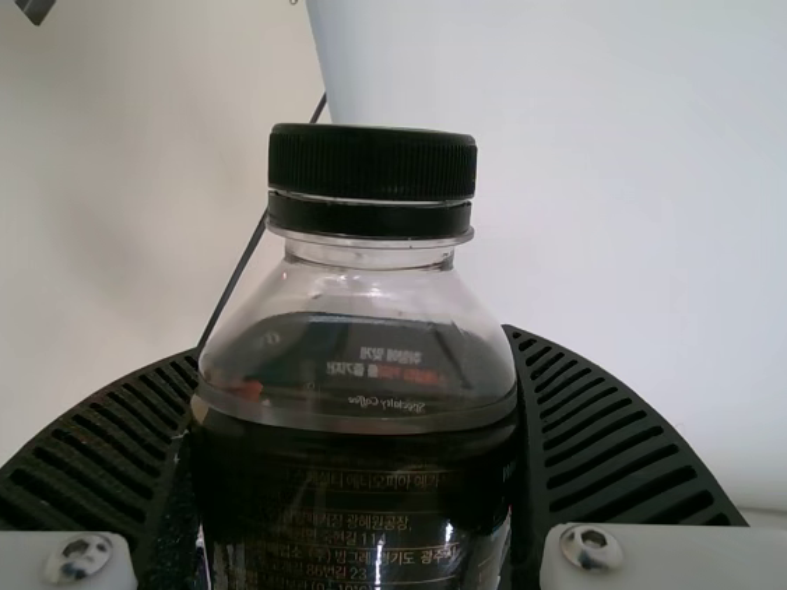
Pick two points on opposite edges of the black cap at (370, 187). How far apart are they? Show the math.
True size ≈ 1.7 cm
Endpoints: (367, 237), (374, 128)
Apparent size = √((374 − 367)² + (237 − 128)²) = 109 px
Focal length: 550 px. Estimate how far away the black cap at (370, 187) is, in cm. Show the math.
Distance = focal length × true size / apparent size = 550 × 1.7 / 109 = 8.6 cm
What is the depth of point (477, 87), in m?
0.626
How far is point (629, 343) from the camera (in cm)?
86.0
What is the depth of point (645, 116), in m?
0.579
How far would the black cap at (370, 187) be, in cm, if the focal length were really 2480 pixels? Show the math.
Distance = focal length × true size / apparent size = 2480 × 1.7 / 109 = 38.7 cm
